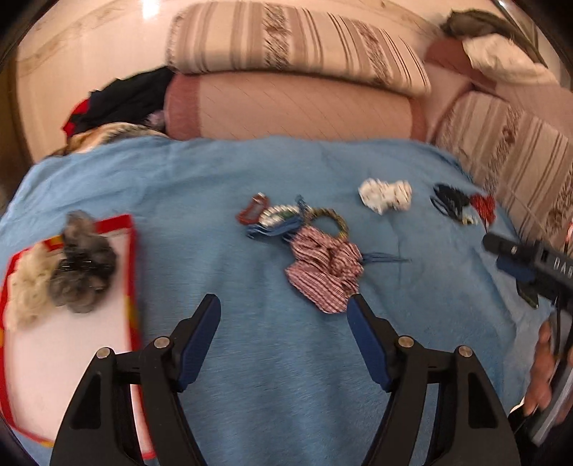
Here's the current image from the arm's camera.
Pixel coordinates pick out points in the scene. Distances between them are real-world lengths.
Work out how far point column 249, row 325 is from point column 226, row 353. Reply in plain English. roughly 3.4 centimetres
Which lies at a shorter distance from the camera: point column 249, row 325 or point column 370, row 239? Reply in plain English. That would be point column 249, row 325.
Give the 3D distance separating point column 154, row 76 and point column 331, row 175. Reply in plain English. approx 61.9 centimetres
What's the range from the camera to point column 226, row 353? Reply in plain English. Approximately 16.7 centimetres.
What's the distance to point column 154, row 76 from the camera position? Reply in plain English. I'd say 44.2 centimetres.
